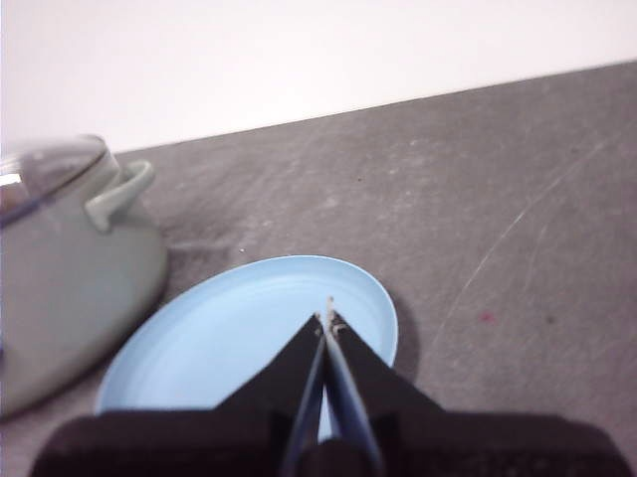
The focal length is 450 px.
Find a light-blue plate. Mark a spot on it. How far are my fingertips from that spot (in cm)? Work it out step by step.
Where the fingertips would meet: at (326, 323), depth ≈ 13.4 cm
Light-blue plate: at (224, 328), depth ≈ 34.8 cm
Ahead = object depth - fingertip depth = 34.8 - 13.4 = 21.4 cm
Right of the fingertips ≈ -7.9 cm
Down from the fingertips ≈ 4.5 cm
Total distance = √(ahead² + right² + down²) = √(21.4² + (-7.9)² + 4.5²) = 23.3 cm
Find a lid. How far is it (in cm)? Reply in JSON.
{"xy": [36, 168], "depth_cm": 44.0}
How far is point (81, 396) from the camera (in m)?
0.334
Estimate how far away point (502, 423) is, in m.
0.056
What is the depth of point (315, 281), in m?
0.361
